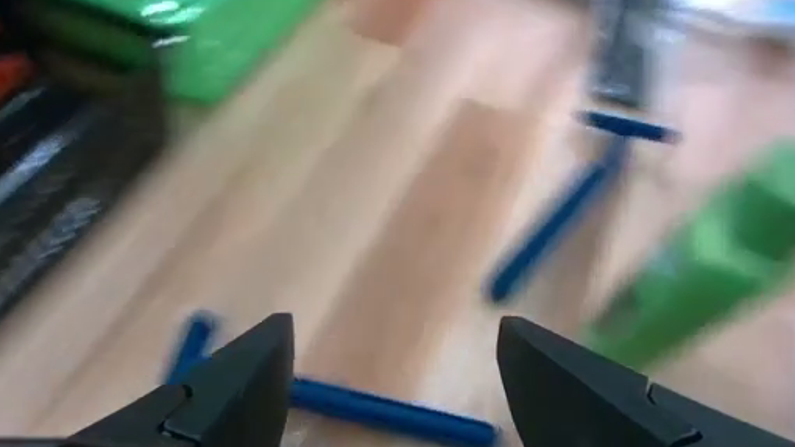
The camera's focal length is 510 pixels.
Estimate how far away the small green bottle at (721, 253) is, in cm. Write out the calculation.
Actual size ≈ 2.5 cm
Opposite edges: (688, 213), (757, 296)
Size in pixels = sqrt((757 - 688)^2 + (296 - 213)^2) = 108 px
Distance = focal length * actual size / size in pixels = 510 * 2.5 / 108 = 11.8 cm
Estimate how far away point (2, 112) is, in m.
0.249
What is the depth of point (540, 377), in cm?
8.8
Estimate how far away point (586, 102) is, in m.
0.257
